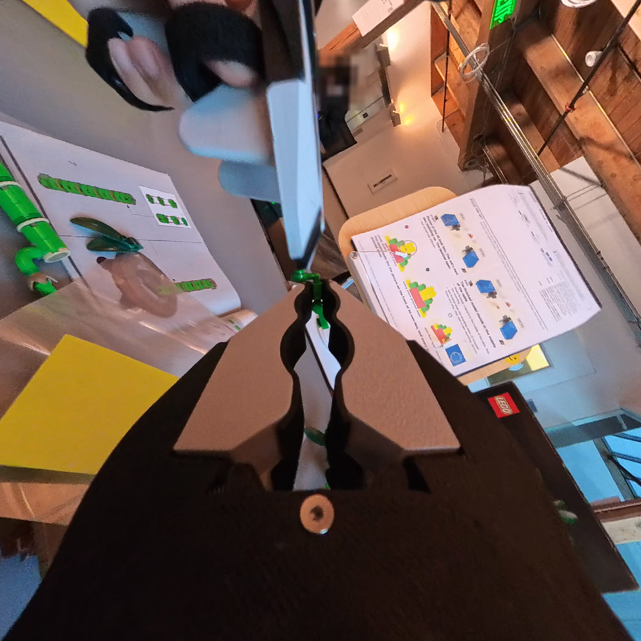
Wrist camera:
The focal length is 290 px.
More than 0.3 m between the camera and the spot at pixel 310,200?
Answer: No
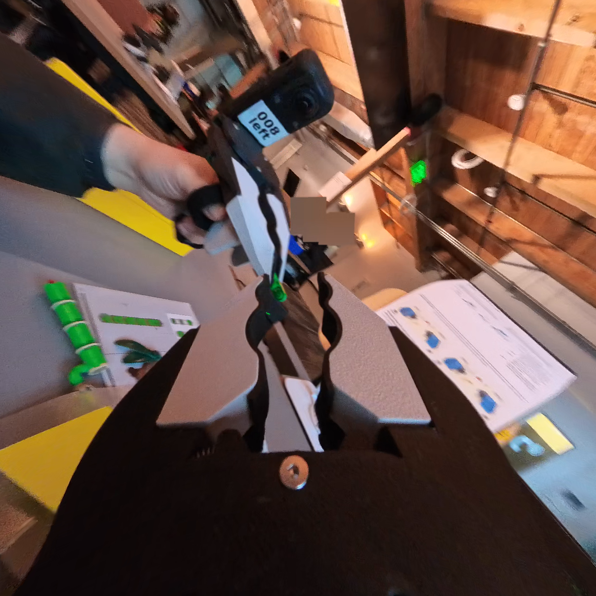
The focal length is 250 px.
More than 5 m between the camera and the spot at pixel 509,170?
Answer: No
